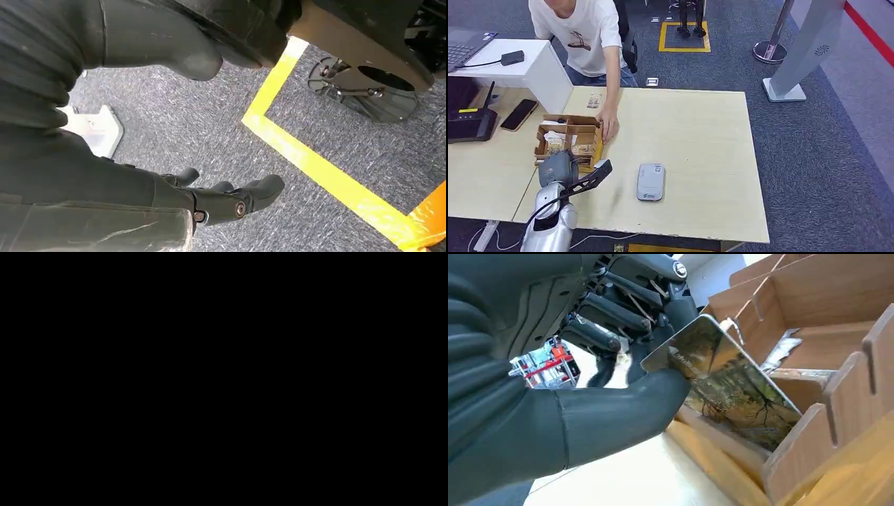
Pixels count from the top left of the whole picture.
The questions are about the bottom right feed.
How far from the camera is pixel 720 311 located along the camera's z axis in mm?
269

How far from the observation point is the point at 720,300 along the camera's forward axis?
25.8cm

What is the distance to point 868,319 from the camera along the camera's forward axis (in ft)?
0.480

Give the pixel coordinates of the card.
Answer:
(727,382)
